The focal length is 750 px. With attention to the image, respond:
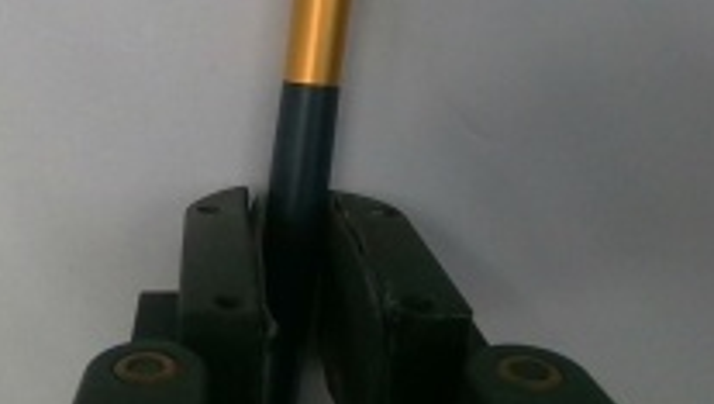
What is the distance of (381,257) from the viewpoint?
83mm

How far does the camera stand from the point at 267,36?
105 mm

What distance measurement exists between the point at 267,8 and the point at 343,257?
38 millimetres

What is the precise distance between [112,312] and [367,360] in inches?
2.01

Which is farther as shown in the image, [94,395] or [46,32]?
[46,32]

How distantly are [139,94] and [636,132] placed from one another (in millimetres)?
69

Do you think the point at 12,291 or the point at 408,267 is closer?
the point at 408,267

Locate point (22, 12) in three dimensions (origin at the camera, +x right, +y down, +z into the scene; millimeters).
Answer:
(-48, -27, 102)

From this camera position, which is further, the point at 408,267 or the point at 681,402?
the point at 681,402

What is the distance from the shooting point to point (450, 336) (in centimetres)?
7.5

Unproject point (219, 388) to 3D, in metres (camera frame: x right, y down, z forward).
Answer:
(-0.014, 0.018, 0.072)

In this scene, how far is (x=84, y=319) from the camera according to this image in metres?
0.112

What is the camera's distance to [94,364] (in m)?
0.065

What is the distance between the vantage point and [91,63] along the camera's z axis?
10.4 centimetres

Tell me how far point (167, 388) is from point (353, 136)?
54 millimetres

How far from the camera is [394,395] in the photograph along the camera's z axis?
0.075 meters

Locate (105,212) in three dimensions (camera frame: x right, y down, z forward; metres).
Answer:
(-0.038, 0.001, 0.108)

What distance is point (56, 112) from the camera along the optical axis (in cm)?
10.5

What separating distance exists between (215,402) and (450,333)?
0.024 metres

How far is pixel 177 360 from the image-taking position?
0.221ft

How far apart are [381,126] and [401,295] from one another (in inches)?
1.48
